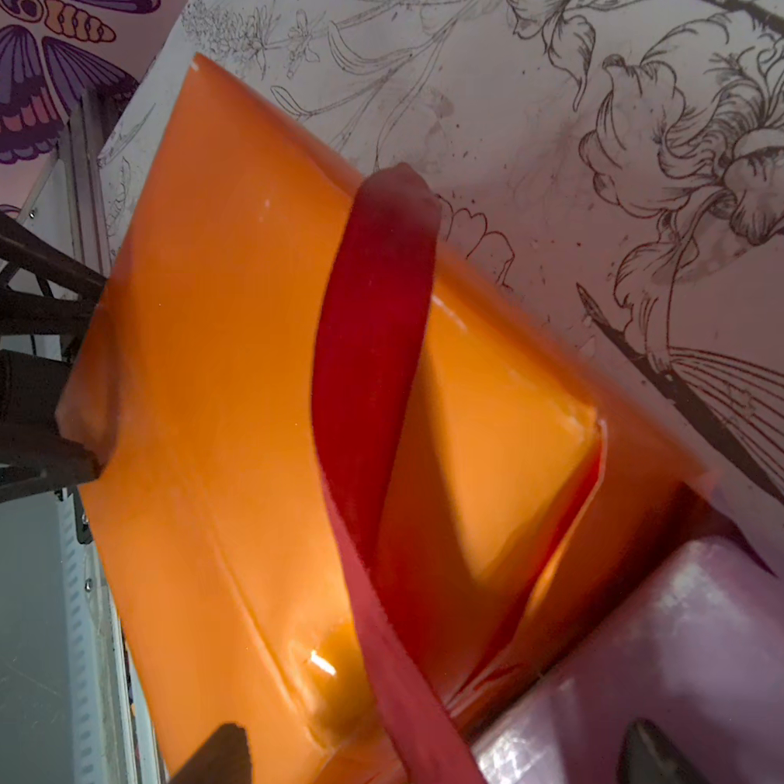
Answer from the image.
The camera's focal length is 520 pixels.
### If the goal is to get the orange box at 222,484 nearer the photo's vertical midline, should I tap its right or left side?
Left

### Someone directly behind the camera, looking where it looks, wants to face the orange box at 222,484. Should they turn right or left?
Left

